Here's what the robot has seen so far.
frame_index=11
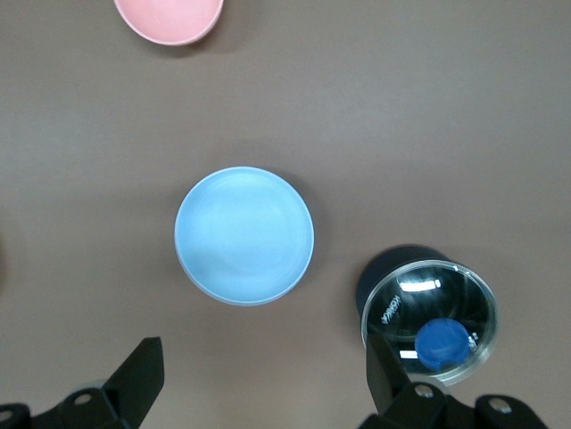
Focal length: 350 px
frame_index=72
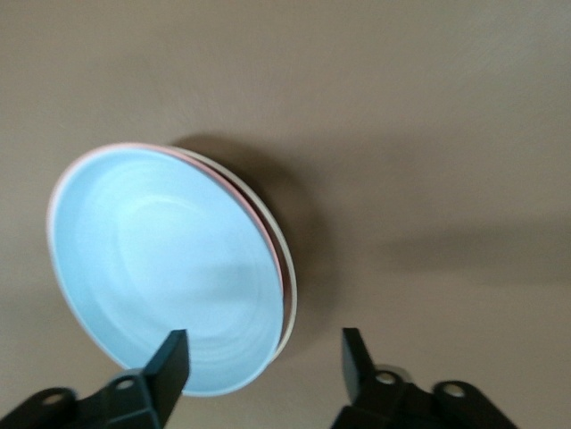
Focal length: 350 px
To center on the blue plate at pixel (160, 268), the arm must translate left.
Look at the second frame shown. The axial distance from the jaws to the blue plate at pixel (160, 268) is one hundred eight millimetres.
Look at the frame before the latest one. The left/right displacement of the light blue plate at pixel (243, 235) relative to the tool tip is fifty millimetres to the left.
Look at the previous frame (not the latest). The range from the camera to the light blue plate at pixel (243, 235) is five hundred eleven millimetres.
